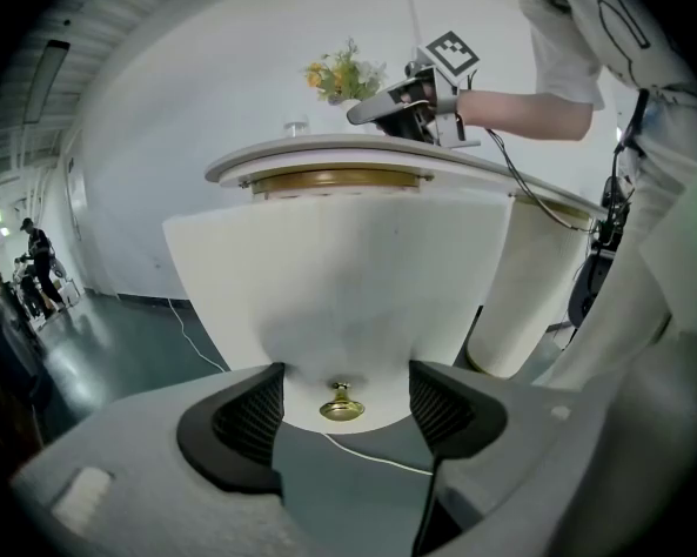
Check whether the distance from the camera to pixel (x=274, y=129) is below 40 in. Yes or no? yes
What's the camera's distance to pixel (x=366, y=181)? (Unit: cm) 23.4 cm
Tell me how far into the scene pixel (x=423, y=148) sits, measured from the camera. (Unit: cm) 16.5 cm
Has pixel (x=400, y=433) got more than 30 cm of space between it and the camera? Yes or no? yes
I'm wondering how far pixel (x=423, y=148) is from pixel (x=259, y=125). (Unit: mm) 842 mm
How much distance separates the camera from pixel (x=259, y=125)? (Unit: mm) 595 mm
